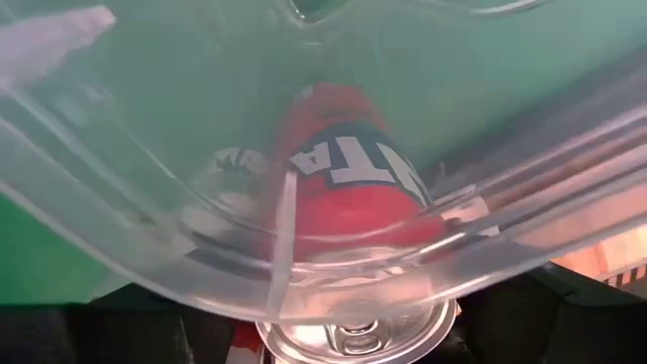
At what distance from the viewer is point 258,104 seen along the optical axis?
0.179 m

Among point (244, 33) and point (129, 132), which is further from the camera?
point (129, 132)

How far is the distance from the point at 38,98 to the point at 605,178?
1.130 ft

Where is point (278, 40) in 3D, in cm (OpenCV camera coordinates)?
(-2.1, -7.0, 16.3)

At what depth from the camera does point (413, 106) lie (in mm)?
185

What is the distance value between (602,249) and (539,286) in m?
0.261

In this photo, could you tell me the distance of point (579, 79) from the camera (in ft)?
0.596

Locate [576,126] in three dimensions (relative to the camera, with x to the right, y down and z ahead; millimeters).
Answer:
(155, -34, 198)

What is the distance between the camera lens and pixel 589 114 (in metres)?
0.194

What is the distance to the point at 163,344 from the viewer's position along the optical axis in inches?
2.16

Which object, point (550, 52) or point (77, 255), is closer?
point (550, 52)

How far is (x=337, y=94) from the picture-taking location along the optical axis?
0.578 ft

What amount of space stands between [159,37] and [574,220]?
28.6 cm

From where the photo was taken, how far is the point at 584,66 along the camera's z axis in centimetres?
17.8

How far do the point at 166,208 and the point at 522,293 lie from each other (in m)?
0.196

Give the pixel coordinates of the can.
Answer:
(356,337)

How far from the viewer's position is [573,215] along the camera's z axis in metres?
0.229

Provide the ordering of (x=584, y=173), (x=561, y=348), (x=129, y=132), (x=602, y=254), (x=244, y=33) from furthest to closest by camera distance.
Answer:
1. (x=602, y=254)
2. (x=584, y=173)
3. (x=129, y=132)
4. (x=244, y=33)
5. (x=561, y=348)
